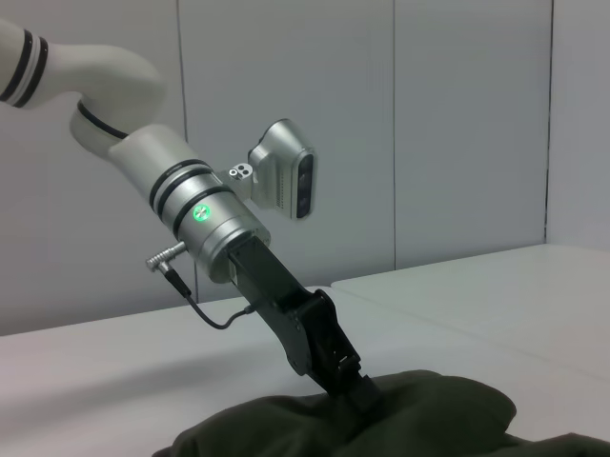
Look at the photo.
the shirt near (429, 418) distance from lens = 38 cm
the grey panelled wall near (457, 123) depth (from camera) = 114 cm
depth at the surface at (577, 86) = 117 cm
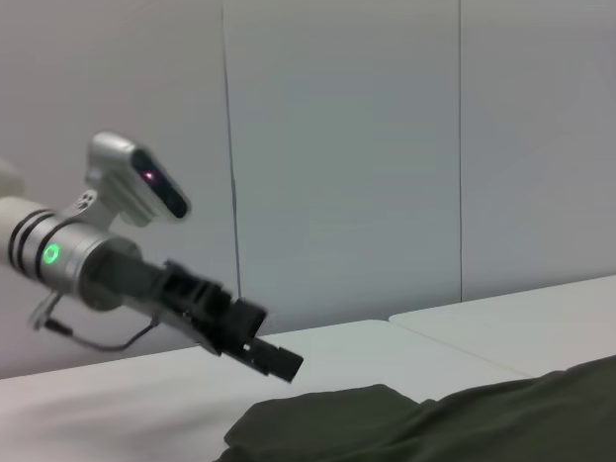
the shirt near (468, 422) distance from lens = 53 cm
the surface at (262, 443) depth (from camera) = 51 cm
depth at the surface at (457, 413) = 56 cm
